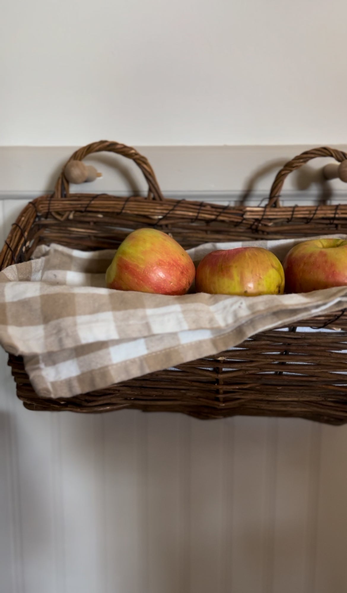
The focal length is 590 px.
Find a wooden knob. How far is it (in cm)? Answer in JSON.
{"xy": [80, 172], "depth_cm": 61.6}
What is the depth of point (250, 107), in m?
0.68
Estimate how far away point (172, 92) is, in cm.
67.5
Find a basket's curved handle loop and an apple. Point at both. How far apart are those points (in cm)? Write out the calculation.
Basket's curved handle loop: at (117, 149), depth ≈ 62.3 cm
Apple: at (240, 272), depth ≈ 50.3 cm
Offset in the image plane ≈ 17.7 cm
Depth offset = 62.3 − 50.3 = 12.0 cm
Straight-line distance = √(offset in the image plane² + depth offset²) = √(17.7² + 12.0²) = 21.4 cm
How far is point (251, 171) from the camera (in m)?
0.67
